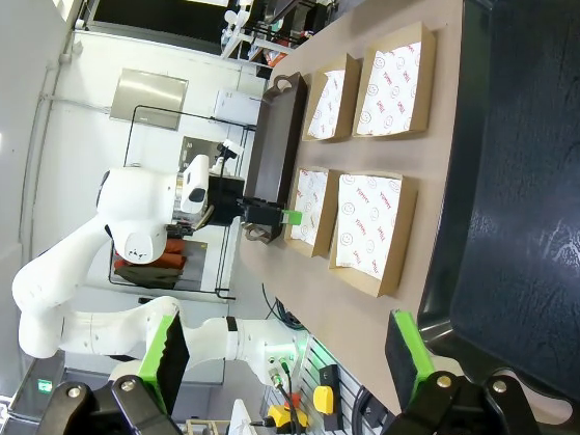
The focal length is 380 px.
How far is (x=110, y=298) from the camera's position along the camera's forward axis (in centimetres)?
398.4

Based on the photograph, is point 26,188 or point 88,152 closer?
point 26,188

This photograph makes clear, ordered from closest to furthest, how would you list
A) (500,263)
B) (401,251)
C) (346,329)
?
(500,263), (401,251), (346,329)

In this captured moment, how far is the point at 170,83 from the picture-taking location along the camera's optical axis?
393.2cm

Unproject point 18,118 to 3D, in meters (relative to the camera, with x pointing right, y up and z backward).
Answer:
(-2.477, 0.908, -2.727)

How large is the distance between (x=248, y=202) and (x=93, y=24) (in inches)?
164.77

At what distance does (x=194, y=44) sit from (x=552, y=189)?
4383 millimetres

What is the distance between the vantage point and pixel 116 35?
3.619 meters

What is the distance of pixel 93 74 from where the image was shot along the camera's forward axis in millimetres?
3606

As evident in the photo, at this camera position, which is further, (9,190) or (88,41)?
(88,41)

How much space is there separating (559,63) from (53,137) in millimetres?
4422

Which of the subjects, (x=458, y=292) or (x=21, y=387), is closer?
(x=458, y=292)

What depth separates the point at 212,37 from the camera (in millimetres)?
3991

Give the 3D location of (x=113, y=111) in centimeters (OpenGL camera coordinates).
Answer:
(-194.9, 117.9, -375.4)

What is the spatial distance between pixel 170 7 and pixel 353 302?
437.7 cm

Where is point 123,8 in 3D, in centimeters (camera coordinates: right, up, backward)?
(-189.4, 241.3, -358.3)

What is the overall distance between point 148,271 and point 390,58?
3940mm

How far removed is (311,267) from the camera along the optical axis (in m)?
0.659

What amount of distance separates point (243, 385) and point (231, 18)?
342.5cm

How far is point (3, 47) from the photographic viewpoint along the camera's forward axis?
6.819ft

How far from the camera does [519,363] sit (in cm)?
25.5

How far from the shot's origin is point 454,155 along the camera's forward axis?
1.110 feet

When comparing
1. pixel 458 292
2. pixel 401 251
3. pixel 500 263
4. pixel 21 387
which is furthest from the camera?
pixel 21 387
